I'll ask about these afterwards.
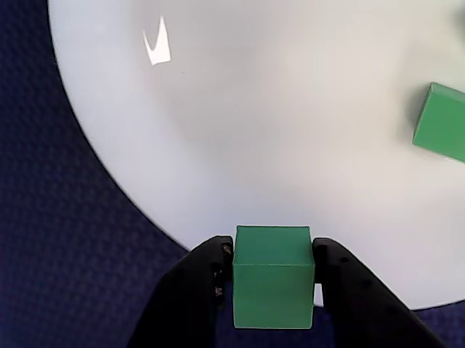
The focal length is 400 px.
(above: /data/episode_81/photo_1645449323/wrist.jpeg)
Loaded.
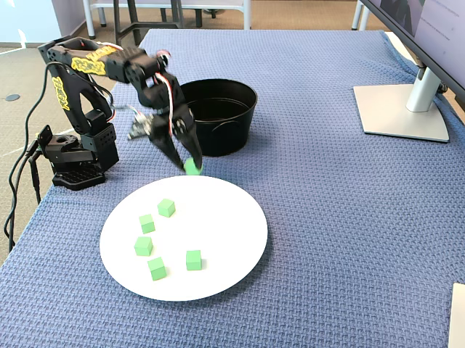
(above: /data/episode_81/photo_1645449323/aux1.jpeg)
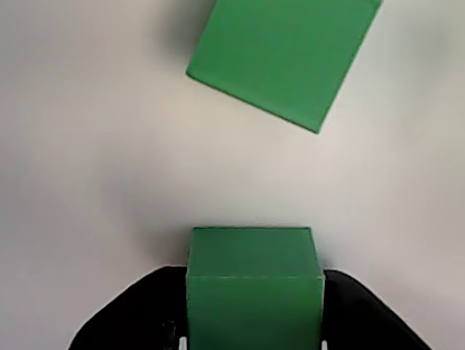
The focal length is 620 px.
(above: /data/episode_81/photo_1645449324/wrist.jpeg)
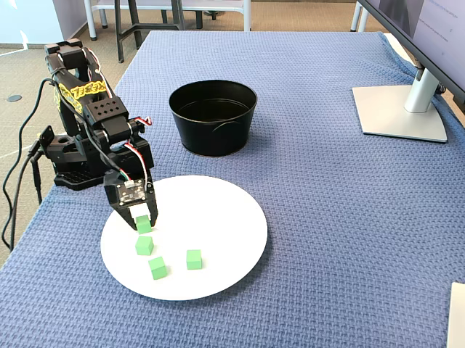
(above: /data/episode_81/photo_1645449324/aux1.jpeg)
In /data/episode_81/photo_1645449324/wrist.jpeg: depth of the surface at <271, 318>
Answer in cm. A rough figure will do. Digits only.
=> 10
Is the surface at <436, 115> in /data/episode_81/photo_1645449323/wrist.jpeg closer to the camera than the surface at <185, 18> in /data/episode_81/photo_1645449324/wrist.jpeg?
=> no
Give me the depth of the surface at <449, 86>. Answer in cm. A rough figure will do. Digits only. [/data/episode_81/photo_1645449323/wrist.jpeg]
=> 15
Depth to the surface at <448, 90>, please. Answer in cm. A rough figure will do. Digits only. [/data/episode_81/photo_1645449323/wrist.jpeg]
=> 14
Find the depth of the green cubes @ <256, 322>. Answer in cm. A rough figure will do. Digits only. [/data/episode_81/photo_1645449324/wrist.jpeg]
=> 10
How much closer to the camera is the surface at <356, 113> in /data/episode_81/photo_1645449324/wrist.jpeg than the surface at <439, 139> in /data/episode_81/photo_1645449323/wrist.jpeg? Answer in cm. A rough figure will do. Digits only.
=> 3
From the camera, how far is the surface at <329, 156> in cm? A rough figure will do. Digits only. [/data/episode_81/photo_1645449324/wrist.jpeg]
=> 11
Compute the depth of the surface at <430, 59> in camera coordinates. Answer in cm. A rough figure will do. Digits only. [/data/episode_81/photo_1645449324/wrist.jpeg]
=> 11
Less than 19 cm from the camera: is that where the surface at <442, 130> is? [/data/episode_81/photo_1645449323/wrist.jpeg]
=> yes
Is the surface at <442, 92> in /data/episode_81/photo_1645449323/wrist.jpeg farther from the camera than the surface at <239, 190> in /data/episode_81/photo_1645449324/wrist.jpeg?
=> yes
